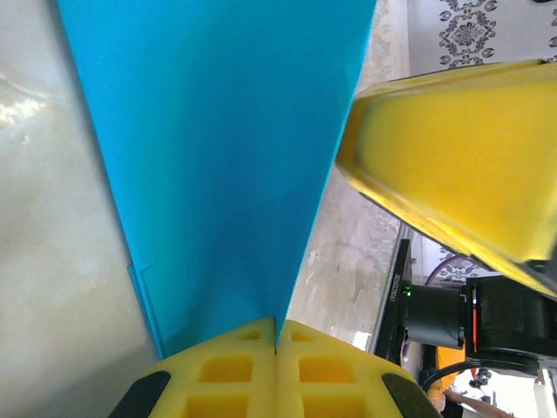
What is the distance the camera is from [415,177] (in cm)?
6.4

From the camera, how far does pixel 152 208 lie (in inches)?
2.76

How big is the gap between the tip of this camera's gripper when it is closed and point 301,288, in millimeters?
63

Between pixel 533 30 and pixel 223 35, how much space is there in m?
0.573

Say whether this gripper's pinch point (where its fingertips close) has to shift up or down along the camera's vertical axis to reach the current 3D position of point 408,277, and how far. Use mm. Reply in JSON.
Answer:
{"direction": "down", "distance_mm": 49}

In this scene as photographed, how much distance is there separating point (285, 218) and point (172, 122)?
3.0cm

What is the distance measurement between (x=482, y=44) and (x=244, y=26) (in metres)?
0.560

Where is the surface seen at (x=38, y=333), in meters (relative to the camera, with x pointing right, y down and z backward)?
(-0.039, 0.020, -0.057)

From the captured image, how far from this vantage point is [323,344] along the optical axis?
0.249 ft

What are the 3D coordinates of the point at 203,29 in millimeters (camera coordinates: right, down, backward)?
(-13, -33, -62)

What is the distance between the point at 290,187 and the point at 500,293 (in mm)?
337

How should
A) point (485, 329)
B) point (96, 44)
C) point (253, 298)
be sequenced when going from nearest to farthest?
point (96, 44) < point (253, 298) < point (485, 329)

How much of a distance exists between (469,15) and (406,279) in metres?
0.380

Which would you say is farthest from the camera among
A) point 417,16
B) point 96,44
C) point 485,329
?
point 417,16

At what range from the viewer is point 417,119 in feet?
0.207

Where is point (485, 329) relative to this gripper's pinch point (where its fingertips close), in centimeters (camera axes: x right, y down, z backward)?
(19.6, 7.5, -22.1)

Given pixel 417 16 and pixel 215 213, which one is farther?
pixel 417 16

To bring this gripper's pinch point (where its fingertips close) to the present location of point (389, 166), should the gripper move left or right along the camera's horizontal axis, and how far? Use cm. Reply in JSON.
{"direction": "right", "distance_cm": 2.2}

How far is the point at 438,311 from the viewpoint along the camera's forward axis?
0.348m

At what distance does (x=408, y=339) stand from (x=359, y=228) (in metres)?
0.198

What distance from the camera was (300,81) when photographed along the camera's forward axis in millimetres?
63

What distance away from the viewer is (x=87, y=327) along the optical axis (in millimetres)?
64

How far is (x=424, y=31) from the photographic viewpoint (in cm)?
50.1

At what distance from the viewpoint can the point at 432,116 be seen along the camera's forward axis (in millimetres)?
62

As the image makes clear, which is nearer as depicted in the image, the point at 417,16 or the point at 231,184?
the point at 231,184

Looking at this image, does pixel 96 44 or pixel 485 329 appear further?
pixel 485 329

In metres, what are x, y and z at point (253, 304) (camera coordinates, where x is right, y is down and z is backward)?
(-0.005, 0.024, -0.088)
